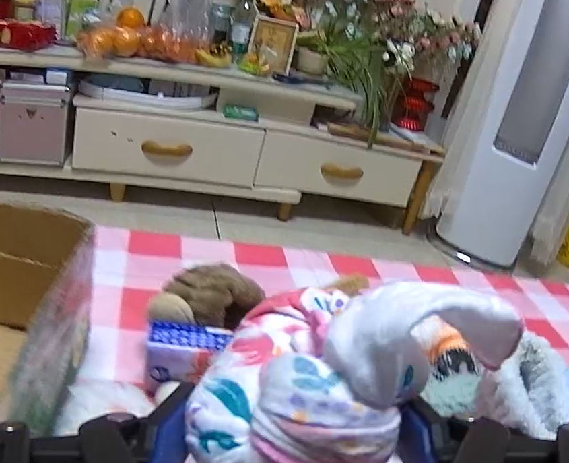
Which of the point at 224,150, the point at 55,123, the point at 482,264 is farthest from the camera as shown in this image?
the point at 482,264

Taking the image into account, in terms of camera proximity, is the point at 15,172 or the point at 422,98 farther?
the point at 422,98

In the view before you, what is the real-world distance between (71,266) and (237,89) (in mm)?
1187

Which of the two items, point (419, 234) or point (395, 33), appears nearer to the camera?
point (395, 33)

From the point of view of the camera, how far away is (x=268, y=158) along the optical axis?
1.41 m

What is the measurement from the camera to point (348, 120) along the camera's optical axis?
148.5 centimetres

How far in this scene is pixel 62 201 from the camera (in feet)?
4.29

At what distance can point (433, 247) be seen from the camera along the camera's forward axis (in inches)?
64.29

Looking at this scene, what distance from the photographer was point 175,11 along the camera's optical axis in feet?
3.95

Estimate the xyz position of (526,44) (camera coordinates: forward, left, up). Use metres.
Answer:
(1.323, -0.725, 0.581)

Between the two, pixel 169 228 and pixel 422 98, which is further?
pixel 422 98

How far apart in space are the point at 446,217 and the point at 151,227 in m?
0.94

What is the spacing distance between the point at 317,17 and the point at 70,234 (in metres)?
1.42

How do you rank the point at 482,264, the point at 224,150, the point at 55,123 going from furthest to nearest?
1. the point at 482,264
2. the point at 224,150
3. the point at 55,123

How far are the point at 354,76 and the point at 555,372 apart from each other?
134.2cm

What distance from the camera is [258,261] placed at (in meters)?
0.49

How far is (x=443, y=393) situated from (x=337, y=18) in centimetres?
141.9

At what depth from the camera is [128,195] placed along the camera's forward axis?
141.8cm

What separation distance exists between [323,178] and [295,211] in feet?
0.52

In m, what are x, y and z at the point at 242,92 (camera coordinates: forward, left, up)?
(1.363, 0.118, 0.388)

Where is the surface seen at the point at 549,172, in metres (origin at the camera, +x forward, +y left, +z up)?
(1.435, -0.837, 0.204)

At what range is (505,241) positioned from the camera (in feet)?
5.10

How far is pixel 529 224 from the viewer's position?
1511mm
